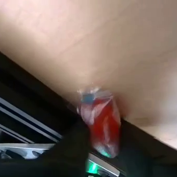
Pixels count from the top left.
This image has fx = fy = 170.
From the look of it, the small red wrapped sweet located at 99,122 is 8 cm from the camera.
